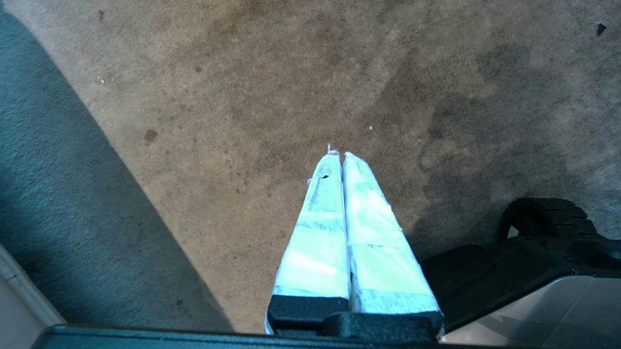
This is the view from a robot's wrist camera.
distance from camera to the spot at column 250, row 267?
Approx. 58.8 cm.

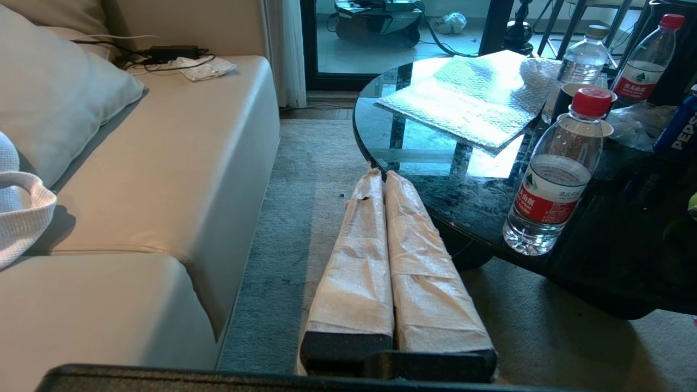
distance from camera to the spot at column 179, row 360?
Approx. 46.9 cm.

